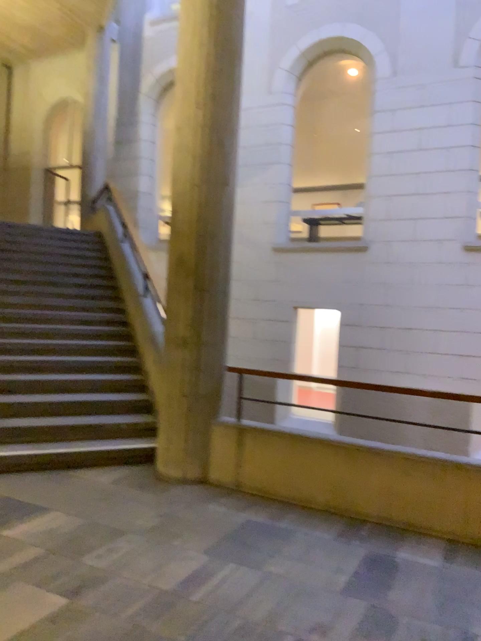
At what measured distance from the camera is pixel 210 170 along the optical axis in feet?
14.0

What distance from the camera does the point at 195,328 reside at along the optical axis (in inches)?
167

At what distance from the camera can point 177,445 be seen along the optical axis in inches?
167

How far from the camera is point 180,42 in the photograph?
4211mm

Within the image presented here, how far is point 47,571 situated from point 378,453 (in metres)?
2.18

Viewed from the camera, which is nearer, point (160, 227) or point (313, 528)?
point (313, 528)

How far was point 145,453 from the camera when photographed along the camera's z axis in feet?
15.4

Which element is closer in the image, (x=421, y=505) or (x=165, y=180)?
(x=421, y=505)

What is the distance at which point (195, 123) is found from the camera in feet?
13.8

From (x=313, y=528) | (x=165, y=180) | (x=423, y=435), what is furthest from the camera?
(x=165, y=180)

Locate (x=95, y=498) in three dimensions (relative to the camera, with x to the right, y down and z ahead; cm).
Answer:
(-101, 129, 373)

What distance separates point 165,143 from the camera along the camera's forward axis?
170 inches

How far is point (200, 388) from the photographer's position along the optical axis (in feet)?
14.0

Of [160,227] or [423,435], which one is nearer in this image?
[423,435]

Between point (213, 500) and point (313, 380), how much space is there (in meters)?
1.14

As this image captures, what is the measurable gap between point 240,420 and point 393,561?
1.57 metres

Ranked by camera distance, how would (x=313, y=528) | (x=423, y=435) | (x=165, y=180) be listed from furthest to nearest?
1. (x=165, y=180)
2. (x=423, y=435)
3. (x=313, y=528)

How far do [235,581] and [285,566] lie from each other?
0.33 m

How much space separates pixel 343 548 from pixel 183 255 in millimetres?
2367

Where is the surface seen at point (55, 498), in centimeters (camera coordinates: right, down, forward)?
(-127, 128, 369)

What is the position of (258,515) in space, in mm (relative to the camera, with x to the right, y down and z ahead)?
(125, 1363, 3602)

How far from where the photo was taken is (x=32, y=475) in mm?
4141

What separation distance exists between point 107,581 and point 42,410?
2.48m
